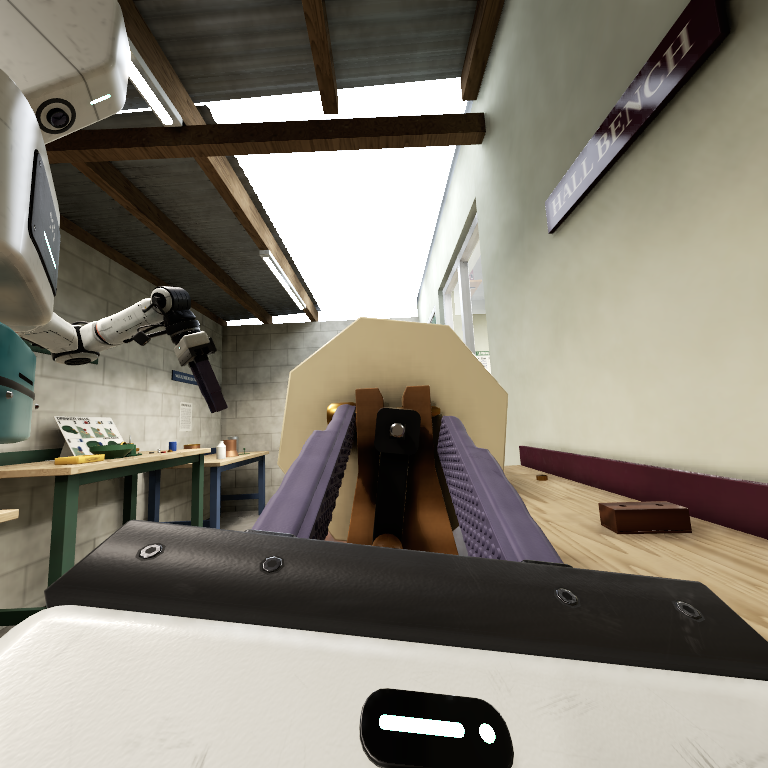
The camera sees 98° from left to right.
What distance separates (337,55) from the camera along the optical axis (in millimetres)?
1442

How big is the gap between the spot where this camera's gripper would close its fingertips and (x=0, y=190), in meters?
0.401

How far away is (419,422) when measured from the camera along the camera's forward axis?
7.67 inches

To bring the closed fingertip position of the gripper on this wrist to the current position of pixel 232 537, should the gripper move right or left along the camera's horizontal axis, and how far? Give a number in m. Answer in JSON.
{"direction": "left", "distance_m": 0.041}

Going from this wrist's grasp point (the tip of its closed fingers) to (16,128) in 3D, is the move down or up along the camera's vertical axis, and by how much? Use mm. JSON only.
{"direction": "up", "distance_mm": 262}

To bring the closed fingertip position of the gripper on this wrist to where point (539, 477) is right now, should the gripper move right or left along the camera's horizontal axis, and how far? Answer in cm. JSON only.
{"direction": "right", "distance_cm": 41.7}

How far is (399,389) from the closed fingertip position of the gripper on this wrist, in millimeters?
48

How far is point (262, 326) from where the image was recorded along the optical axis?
14.210 feet

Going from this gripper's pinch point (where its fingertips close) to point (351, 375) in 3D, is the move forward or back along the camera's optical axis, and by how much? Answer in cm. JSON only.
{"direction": "forward", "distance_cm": 4.2}

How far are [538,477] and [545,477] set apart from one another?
0.057 feet

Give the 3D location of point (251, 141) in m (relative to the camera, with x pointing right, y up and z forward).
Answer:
(-0.592, 1.083, 1.479)

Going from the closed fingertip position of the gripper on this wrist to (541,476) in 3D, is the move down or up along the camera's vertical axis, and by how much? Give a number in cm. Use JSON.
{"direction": "down", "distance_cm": 22.4}

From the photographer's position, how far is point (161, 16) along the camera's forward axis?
125.4 centimetres

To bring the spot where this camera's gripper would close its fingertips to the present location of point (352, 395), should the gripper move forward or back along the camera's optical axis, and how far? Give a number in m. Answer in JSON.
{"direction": "forward", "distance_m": 0.041}

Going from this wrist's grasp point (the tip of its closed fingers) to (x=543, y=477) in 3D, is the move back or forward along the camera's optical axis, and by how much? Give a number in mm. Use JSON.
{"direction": "forward", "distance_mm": 693}

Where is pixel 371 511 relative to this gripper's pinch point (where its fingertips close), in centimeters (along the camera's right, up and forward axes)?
(-1.6, -5.4, 0.6)

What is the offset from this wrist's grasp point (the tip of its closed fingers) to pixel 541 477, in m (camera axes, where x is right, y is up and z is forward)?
(0.420, -0.227, 0.695)

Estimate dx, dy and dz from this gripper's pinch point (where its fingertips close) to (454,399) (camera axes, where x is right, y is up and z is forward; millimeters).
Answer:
(44, 16, 40)
